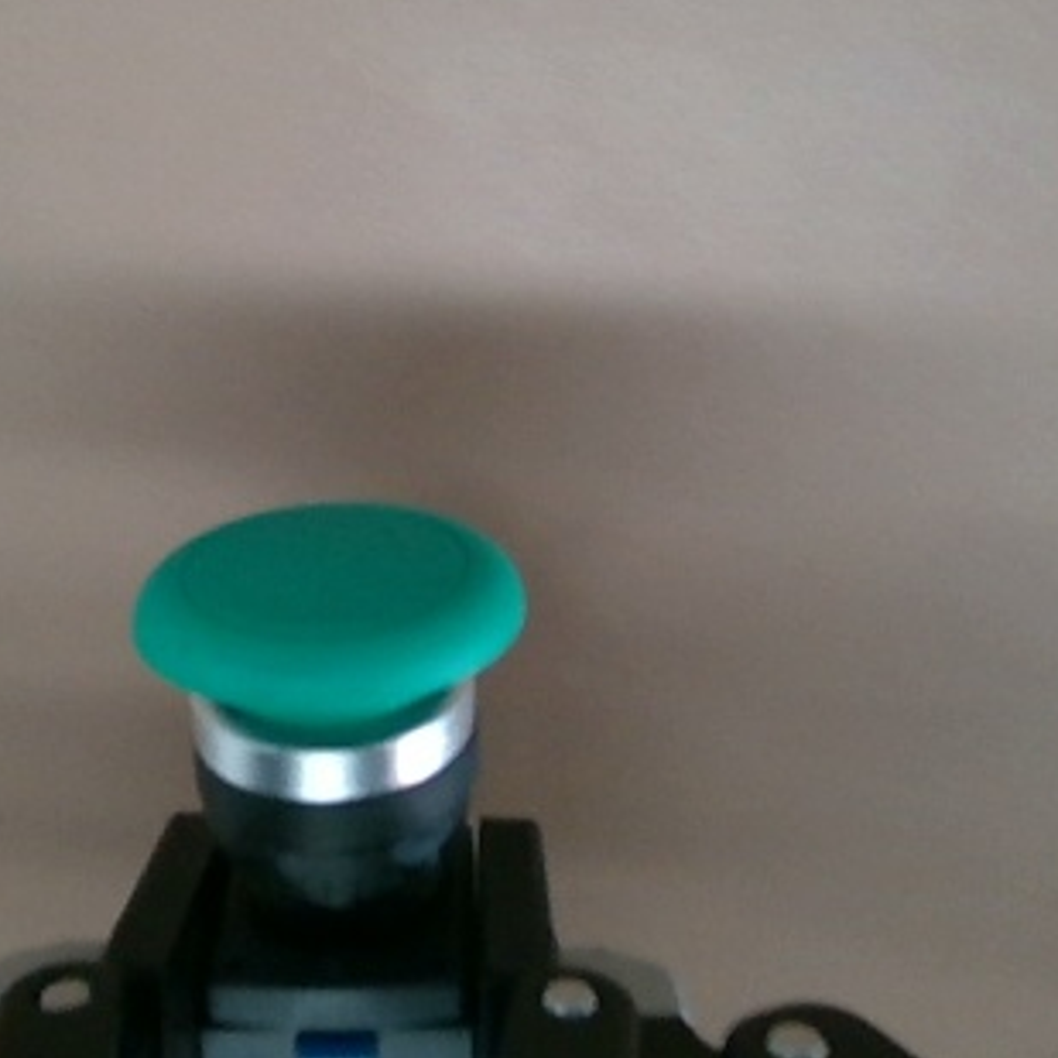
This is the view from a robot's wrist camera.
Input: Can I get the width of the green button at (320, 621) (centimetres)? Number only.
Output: 4.0
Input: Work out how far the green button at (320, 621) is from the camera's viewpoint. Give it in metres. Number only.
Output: 0.138
